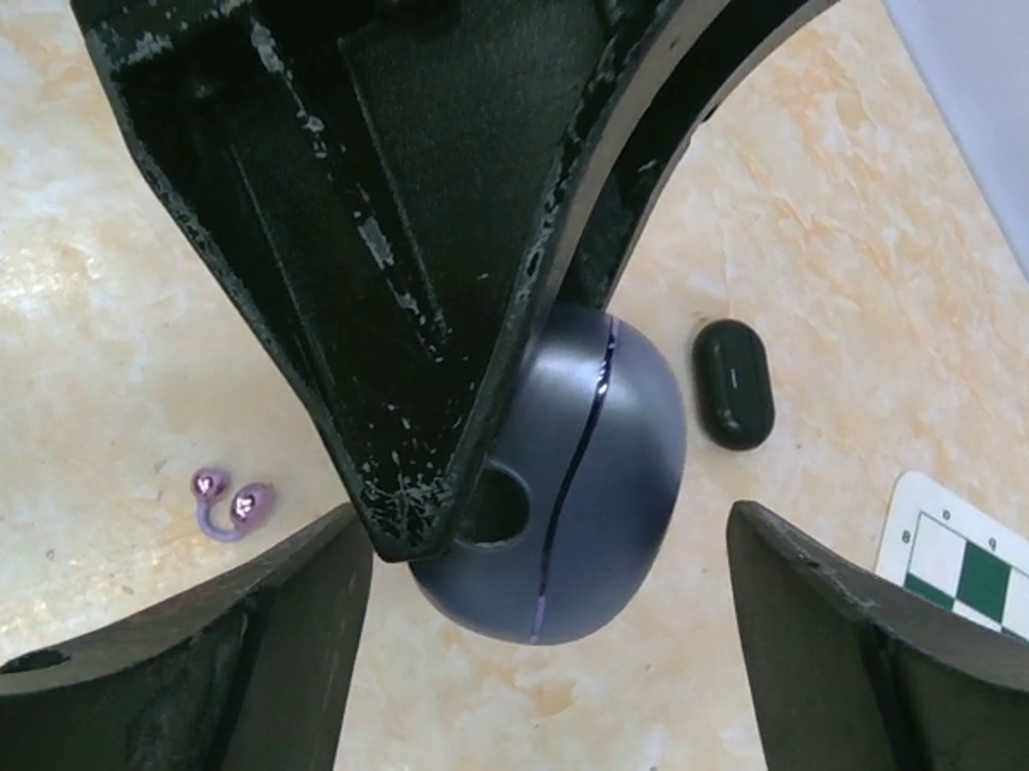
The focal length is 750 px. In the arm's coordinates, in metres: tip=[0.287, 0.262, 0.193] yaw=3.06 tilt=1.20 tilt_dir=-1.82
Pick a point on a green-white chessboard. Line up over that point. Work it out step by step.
Green-white chessboard: pixel (957, 558)
Spot straight below the gripper: (551, 519)
Offset right in the picture: about 0.317 m
Offset up in the picture: about 0.023 m, ignoring height (the point only appears below the landing spot because of the viewpoint)
Picture right, in the arm's axes = (cos(yaw), sin(yaw)) = (cos(3.06), sin(3.06)) = (-0.997, 0.082)
Picture up, in the arm's axes = (-sin(yaw), cos(yaw)) = (-0.082, -0.997)
Move = offset right * picture right + offset up * picture up = 0.317 * (-0.997, 0.082) + 0.023 * (-0.082, -0.997) = (-0.318, 0.003) m
Target = tip + move = (0.287, 0.262) + (-0.318, 0.003) = (-0.031, 0.265) m
Distance to move = sqrt((-0.318)^2 + 0.003^2) = 0.318 m
Lined up before moving (within 0.02 m)? 0.318 >= 0.02, so no
